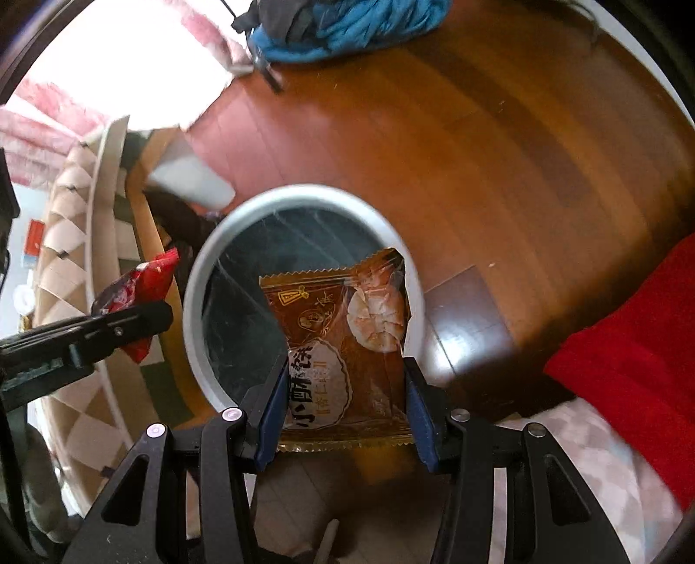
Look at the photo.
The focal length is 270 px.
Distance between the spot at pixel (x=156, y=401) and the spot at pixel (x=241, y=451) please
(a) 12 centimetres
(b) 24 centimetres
(b)
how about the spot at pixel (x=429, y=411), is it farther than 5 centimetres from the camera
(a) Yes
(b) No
(a)
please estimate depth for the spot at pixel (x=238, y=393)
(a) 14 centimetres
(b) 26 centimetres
(b)
